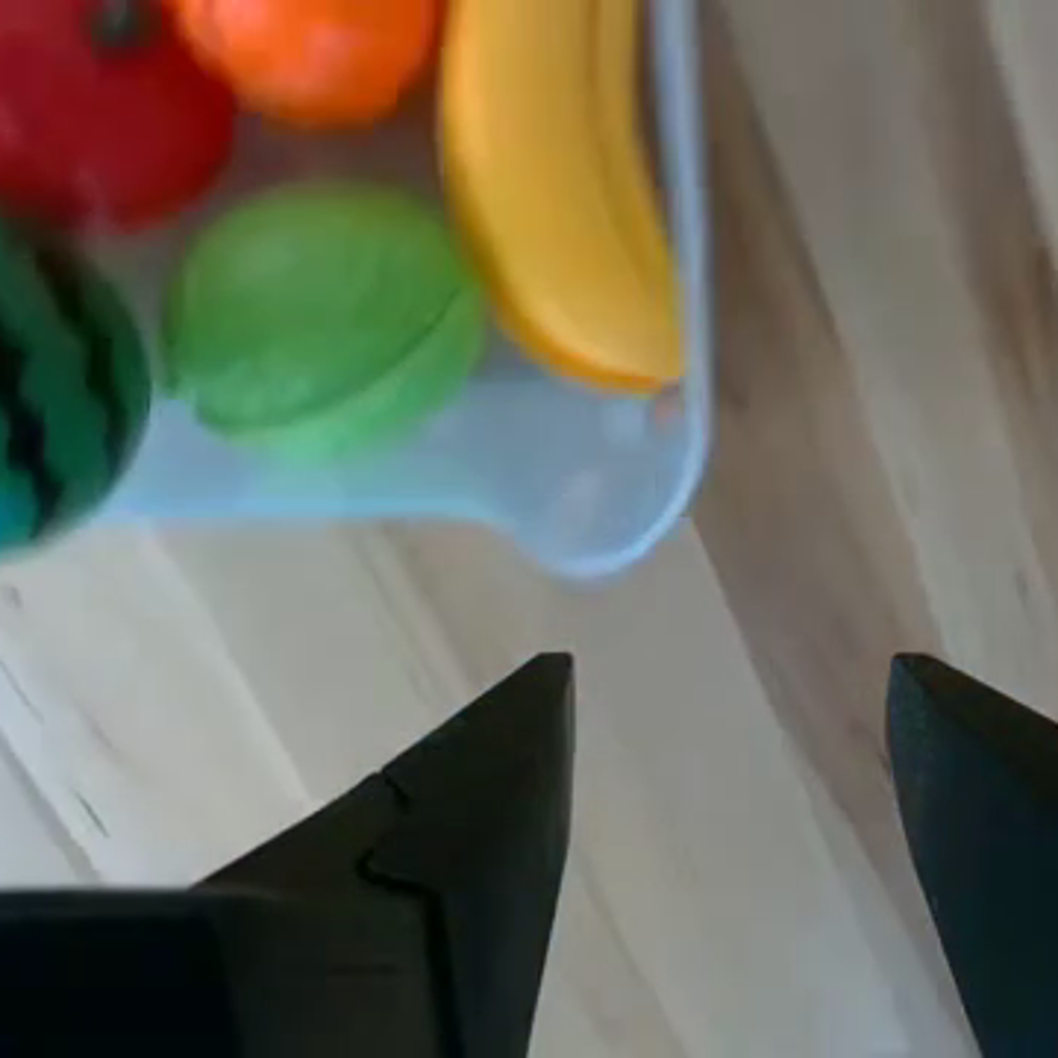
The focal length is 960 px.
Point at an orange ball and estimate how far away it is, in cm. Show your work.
Position in the image: (318, 60)
Edge pixels: (210, 64), (427, 64)
Size in pixels = 427 - 210 = 217 px
Real size: about 3.6 cm
Distance from the camera = focal length * real size / size in pixels = 960 * 3.6 / 217 = 15.9 cm
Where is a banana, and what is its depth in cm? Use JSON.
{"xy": [542, 63], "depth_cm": 14.9}
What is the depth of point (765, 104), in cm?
17.8
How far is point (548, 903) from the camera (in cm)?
9.3
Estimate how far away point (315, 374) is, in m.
0.169
